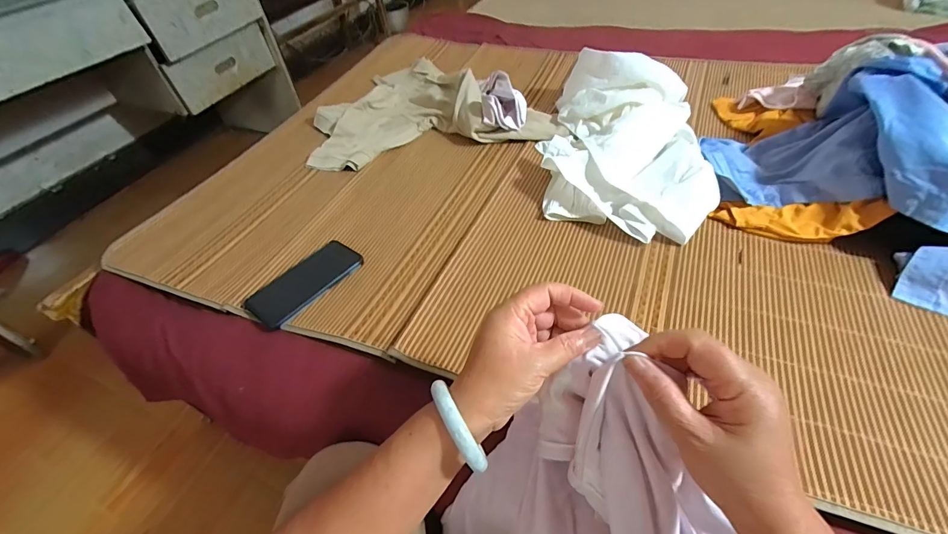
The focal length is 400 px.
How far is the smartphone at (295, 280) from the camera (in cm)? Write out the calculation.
Opposite edges: (255, 319), (348, 247)
Physical size parallel to the image plane ≈ 17.3 cm
Size in pixels = sqrt((348 - 255)^2 + (319 - 247)^2) = 118 px
Distance = focal length * physical size / size in pixels = 400 * 17.3 / 118 = 58.6 cm
